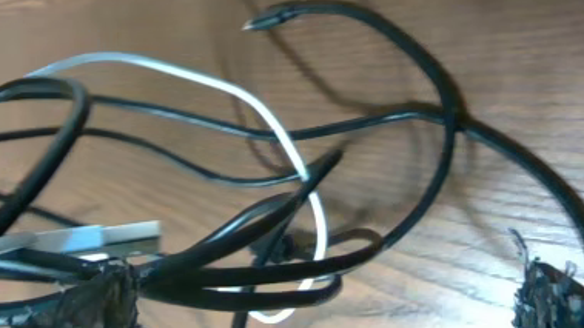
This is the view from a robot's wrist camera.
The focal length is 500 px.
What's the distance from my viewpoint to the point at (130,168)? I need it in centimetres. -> 38
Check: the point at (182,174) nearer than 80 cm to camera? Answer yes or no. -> Yes
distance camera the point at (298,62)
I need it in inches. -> 10
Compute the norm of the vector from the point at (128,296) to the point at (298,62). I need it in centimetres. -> 17
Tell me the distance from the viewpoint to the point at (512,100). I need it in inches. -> 7
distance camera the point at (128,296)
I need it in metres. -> 0.10
